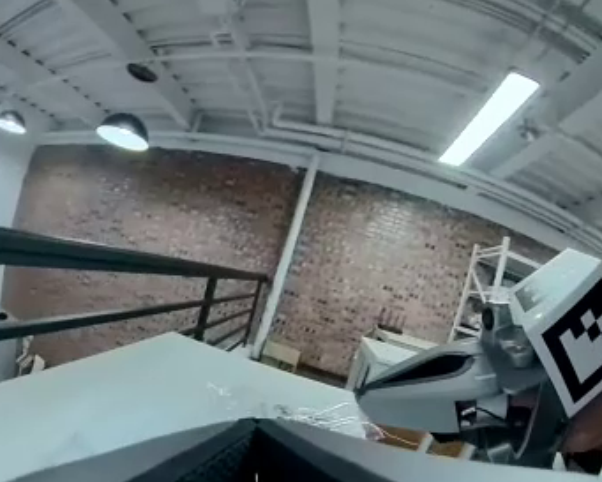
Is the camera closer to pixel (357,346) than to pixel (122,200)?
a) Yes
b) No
a) Yes
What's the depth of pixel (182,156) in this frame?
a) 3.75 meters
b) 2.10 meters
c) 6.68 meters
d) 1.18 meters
a) 3.75 meters
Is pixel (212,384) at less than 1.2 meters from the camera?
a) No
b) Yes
b) Yes
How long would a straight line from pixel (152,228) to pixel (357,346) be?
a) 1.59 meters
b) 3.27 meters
b) 3.27 meters
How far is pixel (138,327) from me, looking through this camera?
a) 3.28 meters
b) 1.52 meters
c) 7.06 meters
a) 3.28 meters
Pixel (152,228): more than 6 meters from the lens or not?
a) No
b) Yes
a) No
